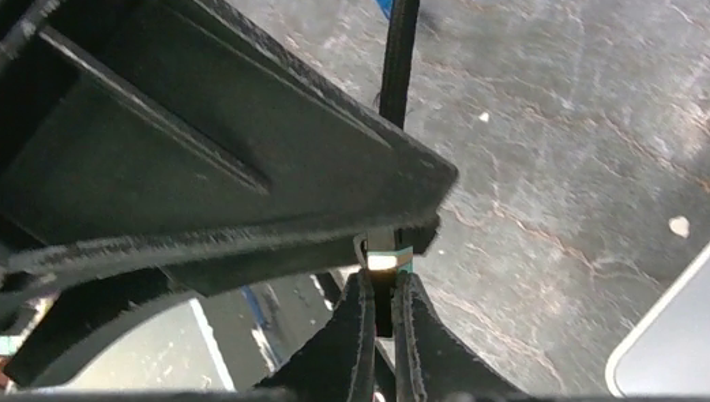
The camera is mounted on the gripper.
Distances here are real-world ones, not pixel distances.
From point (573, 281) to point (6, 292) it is 192 mm.
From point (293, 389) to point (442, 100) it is 227 mm.
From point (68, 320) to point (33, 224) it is 54 mm.
